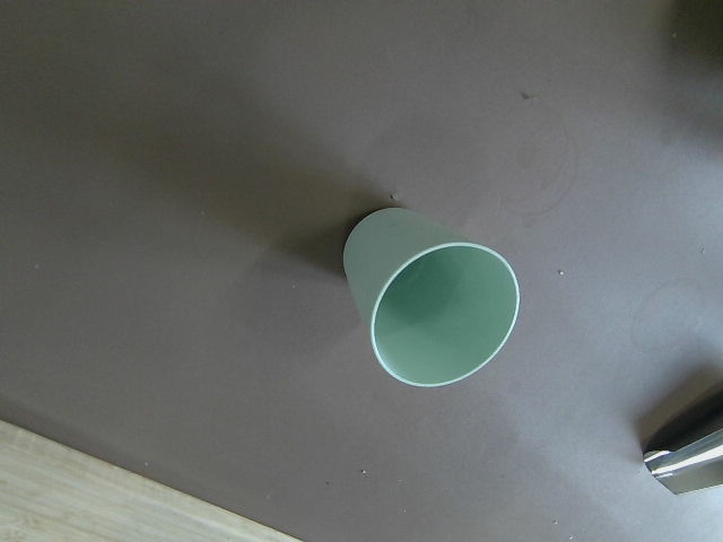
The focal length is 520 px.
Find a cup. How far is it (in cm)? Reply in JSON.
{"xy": [435, 294], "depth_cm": 30.7}
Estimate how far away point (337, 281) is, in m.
0.314
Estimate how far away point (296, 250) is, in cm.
29.8
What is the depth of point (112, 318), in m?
0.283
